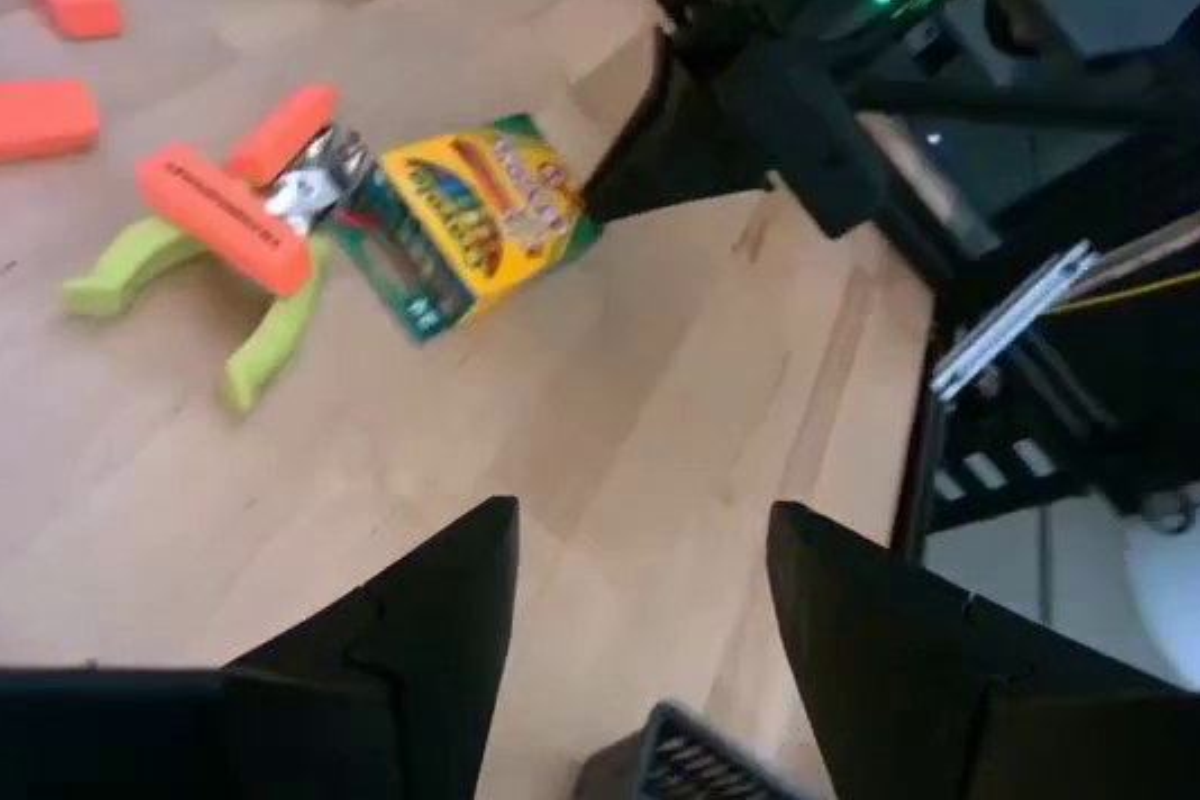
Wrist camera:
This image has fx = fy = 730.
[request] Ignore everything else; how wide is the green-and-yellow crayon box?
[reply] Approximately 7.5 centimetres.
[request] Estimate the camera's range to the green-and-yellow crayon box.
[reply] Approximately 30.7 centimetres.
